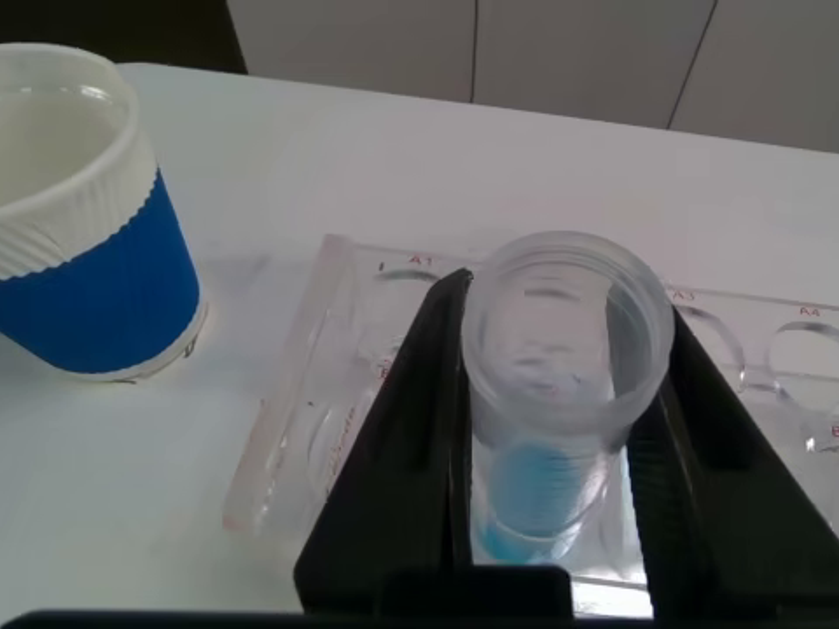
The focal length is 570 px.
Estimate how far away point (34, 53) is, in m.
0.163
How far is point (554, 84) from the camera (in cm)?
106.7
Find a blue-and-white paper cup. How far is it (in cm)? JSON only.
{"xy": [63, 255], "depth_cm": 15.0}
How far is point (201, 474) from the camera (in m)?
0.185
